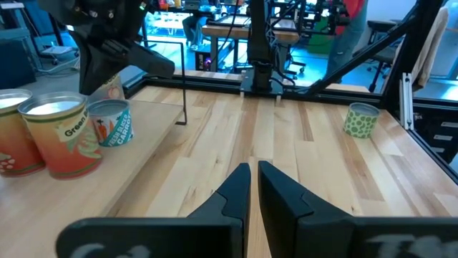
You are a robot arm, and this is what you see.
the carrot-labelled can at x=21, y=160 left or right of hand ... Left
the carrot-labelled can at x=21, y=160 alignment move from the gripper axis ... 292 mm left; 86 mm down
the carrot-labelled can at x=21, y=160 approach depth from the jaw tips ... 178 mm
